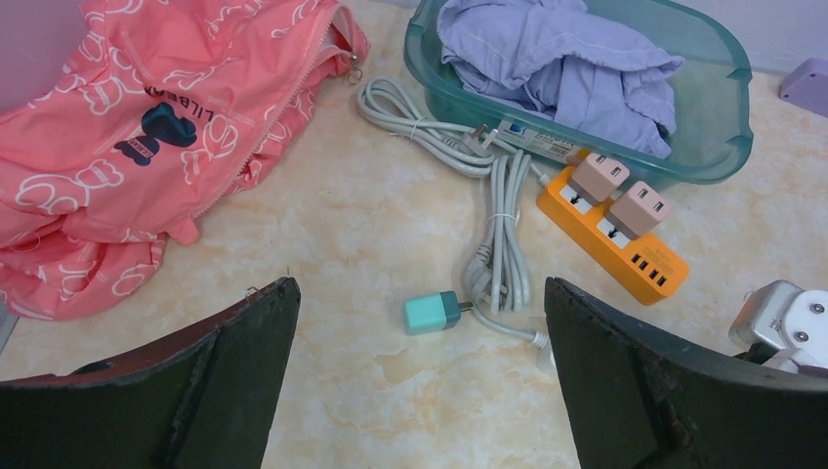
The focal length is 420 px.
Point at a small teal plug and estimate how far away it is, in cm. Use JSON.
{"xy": [433, 312], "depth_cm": 35.3}
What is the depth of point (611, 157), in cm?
39.6
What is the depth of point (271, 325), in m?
0.122
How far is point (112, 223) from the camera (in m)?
0.329
